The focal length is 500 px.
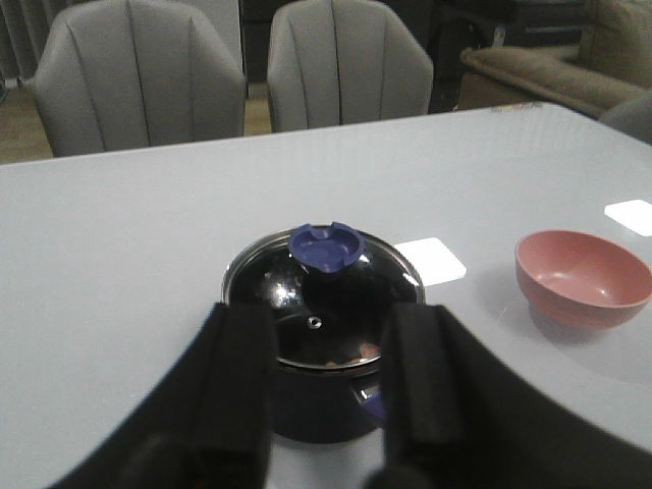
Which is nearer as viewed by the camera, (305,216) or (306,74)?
(305,216)

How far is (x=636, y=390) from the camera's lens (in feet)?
1.476

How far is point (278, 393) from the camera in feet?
1.220

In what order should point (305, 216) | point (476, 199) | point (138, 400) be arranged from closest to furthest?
point (138, 400) < point (305, 216) < point (476, 199)

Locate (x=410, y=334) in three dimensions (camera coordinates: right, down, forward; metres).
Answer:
(0.017, 0.023, 0.103)

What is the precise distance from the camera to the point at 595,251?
0.549 m

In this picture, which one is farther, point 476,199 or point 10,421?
point 476,199

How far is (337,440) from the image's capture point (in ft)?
1.297

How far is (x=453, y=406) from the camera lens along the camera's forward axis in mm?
87

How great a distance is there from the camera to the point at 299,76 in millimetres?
1326

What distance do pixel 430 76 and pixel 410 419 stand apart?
4.560 ft

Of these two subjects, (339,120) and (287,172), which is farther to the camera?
(339,120)

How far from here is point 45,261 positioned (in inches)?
23.24

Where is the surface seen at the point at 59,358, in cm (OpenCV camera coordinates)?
(-24.7, 12.6, 46.7)

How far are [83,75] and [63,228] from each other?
67.9 cm

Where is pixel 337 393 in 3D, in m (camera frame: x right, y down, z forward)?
(0.008, 0.122, 0.357)

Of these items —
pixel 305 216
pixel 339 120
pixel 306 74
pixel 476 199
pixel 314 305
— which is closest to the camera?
pixel 314 305

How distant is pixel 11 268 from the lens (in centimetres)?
57.7

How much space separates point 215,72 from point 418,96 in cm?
55.3

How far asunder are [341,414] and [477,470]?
31.0cm

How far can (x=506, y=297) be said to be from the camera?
552 millimetres

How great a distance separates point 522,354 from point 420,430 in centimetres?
44.3

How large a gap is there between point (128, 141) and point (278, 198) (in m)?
0.730
